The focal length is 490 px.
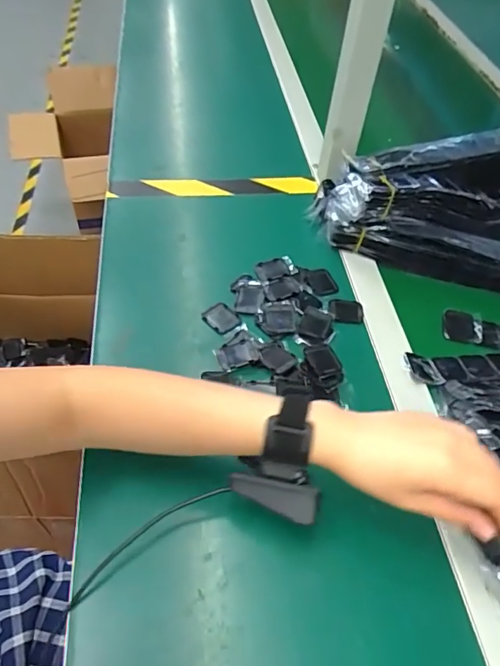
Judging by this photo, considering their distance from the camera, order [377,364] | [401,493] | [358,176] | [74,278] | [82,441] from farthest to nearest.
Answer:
[74,278] → [358,176] → [377,364] → [82,441] → [401,493]

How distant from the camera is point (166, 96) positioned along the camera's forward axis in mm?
1069

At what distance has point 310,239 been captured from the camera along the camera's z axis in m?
0.650

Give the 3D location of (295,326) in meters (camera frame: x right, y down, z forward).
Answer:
(0.051, -0.007, 0.542)

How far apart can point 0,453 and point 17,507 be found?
1.738 ft

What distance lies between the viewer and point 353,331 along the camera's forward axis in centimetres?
54.7

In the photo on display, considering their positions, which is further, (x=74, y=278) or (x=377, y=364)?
(x=74, y=278)

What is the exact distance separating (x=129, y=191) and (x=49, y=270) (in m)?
0.224

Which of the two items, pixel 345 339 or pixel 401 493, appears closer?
pixel 401 493

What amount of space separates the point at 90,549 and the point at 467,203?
0.594 meters

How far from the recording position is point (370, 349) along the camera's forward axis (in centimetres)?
52.9

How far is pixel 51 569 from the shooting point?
515mm

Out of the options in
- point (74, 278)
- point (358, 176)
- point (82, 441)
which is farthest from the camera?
point (74, 278)

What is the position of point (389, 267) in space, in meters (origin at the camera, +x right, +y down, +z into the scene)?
(0.180, -0.083, 0.631)

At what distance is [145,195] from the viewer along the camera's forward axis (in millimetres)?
691

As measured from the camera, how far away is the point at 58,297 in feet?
2.884

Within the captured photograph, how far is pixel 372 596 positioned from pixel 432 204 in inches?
17.95

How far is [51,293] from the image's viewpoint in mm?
875

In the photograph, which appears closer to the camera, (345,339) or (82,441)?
(82,441)

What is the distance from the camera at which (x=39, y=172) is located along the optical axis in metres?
2.011

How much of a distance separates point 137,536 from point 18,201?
1814mm

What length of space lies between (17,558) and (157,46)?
3.065 ft

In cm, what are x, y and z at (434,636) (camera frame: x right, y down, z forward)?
(13.6, 22.3, 34.8)
